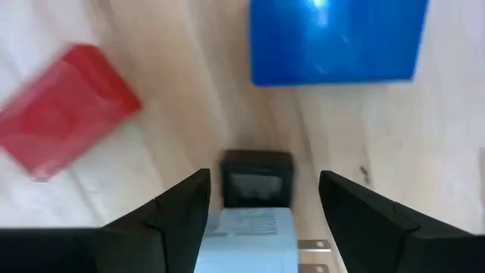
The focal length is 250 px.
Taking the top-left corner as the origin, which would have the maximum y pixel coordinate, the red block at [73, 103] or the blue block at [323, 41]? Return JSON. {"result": "the red block"}
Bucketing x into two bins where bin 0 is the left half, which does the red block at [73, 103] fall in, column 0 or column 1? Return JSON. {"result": "column 0"}
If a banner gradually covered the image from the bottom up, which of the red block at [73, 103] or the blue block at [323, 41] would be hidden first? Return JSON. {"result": "the red block"}
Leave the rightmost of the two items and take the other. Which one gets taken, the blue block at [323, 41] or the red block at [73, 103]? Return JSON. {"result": "the red block"}
